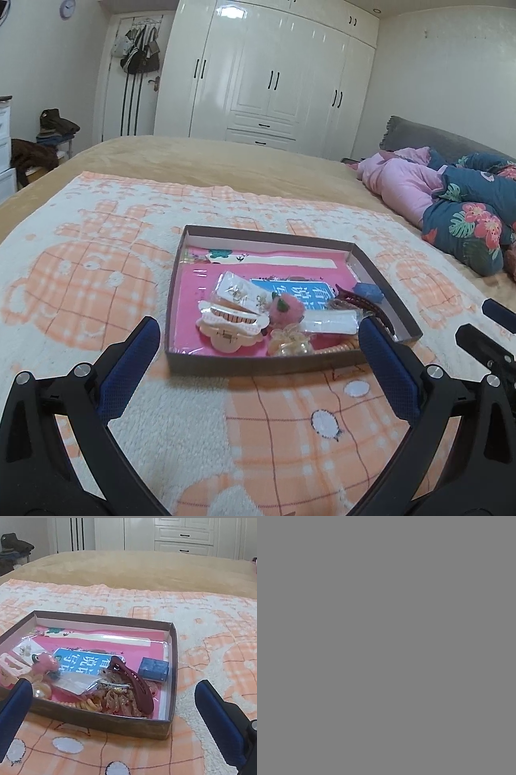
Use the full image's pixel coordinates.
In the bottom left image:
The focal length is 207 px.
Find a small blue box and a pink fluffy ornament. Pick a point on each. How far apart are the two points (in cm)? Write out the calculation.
Small blue box: pixel (153, 668), depth ≈ 27.9 cm
Pink fluffy ornament: pixel (45, 663), depth ≈ 26.6 cm
Offset across the image ≈ 14.8 cm
Depth offset = 27.9 - 26.6 = 1.3 cm
Straight-line distance = sqrt(offset across the image^2 + depth offset^2) = sqrt(14.8^2 + 1.3^2) = 14.9 cm
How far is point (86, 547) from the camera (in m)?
3.168
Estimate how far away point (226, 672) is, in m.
0.290
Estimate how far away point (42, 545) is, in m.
3.058
